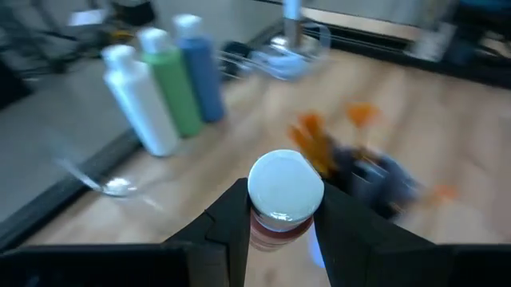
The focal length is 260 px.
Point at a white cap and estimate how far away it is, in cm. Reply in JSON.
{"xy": [187, 22], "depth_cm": 33.3}
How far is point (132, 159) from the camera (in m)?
0.40
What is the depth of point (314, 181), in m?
0.09
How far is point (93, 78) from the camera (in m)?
2.24
